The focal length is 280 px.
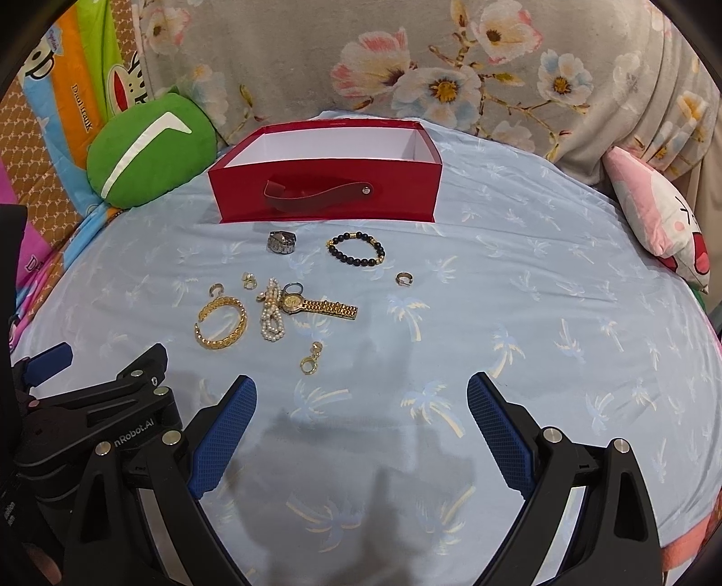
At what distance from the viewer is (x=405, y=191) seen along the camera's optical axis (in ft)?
1.136

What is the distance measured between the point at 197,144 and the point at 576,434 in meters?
0.865

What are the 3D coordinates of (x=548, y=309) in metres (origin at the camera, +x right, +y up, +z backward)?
(0.212, -0.007, -0.269)

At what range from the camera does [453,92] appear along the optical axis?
1.601 feet

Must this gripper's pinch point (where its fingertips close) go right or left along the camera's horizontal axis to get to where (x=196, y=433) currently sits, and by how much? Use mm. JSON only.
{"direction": "left", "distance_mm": 53}

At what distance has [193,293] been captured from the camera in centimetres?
28.5

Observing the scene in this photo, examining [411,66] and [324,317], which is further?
[411,66]

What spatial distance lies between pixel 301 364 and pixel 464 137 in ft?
1.993

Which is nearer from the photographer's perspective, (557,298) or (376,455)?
(376,455)

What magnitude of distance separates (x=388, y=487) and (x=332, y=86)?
726 millimetres

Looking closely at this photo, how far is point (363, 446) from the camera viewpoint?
0.182 m

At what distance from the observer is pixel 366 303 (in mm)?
276

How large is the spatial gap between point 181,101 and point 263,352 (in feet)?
2.400

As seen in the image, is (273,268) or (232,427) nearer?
(232,427)

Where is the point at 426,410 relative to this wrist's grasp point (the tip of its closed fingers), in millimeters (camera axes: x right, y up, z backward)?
(48, -46, -71)

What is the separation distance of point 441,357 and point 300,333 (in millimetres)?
127

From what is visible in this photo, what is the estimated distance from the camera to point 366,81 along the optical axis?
1.620 feet

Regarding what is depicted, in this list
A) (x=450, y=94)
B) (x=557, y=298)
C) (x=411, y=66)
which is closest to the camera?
(x=557, y=298)

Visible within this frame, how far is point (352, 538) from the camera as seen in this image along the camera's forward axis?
135 millimetres

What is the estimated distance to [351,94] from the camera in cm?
52.6

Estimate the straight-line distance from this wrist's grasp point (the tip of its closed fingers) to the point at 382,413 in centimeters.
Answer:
8.5

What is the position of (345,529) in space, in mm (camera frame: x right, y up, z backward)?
(-11, -149, -139)

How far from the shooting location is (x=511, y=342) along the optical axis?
0.240 m

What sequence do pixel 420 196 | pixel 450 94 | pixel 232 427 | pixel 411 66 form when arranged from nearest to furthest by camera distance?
1. pixel 232 427
2. pixel 420 196
3. pixel 411 66
4. pixel 450 94

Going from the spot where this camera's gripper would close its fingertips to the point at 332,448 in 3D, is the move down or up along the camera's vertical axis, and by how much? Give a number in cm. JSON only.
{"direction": "down", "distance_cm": 6.8}

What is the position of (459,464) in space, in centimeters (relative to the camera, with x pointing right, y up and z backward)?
(7.0, -11.6, -16.9)

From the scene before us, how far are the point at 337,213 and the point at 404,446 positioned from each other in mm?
306
